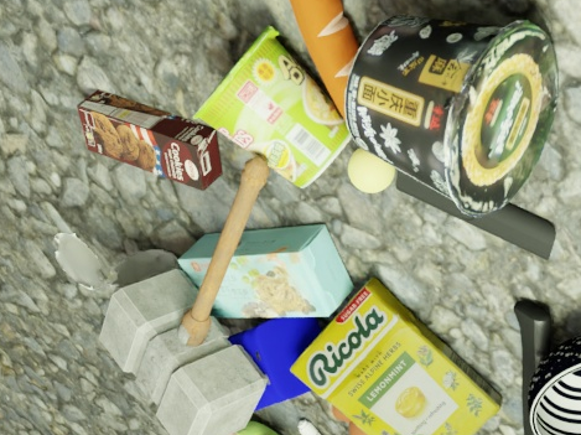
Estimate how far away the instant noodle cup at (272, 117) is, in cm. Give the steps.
Edge pixels: (231, 68), (338, 156)
True size ≈ 11.5 cm
Size in the image = sqrt((338 - 231)^2 + (156 - 68)^2) = 139 px
Focal length ≈ 1140 px
Distance from the camera = focal length * true size / size in the image = 1140 * 11.5 / 139 = 94.3 cm
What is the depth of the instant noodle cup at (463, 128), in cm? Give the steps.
Edge pixels: (342, 111), (555, 111)
True size ≈ 15.5 cm
Size in the image = 555 - 342 = 213 px
Distance from the camera = focal length * true size / size in the image = 1140 * 15.5 / 213 = 83.0 cm
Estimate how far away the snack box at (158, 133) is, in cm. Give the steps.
Edge pixels: (78, 115), (221, 163)
True size ≈ 14.5 cm
Size in the image = sqrt((221 - 78)^2 + (163 - 115)^2) = 151 px
Distance from the camera = focal length * true size / size in the image = 1140 * 14.5 / 151 = 109.5 cm
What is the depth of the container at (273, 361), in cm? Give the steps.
Edge pixels: (243, 349), (322, 320)
True size ≈ 8.7 cm
Size in the image = sqrt((322 - 243)^2 + (349 - 320)^2) = 84 px
Distance from the camera = focal length * true size / size in the image = 1140 * 8.7 / 84 = 118.1 cm
